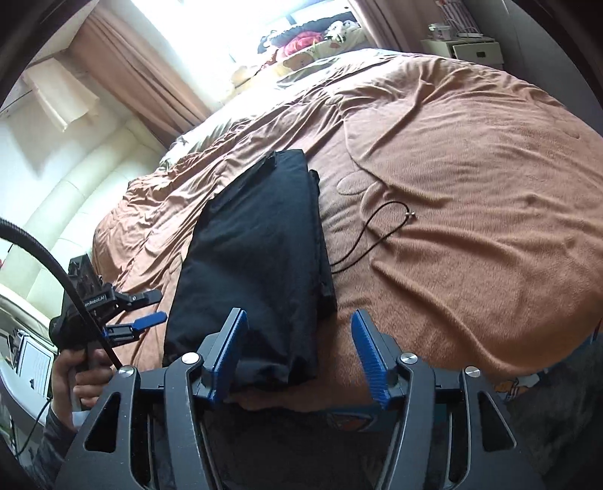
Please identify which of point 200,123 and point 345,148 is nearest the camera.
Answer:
point 345,148
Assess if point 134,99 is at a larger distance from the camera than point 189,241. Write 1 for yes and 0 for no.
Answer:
1
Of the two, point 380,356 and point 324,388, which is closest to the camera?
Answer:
point 380,356
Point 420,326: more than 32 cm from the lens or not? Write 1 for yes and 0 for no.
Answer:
0
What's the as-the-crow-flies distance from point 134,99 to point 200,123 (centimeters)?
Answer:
59.6 cm
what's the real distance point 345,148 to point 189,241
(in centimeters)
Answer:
39.7 cm
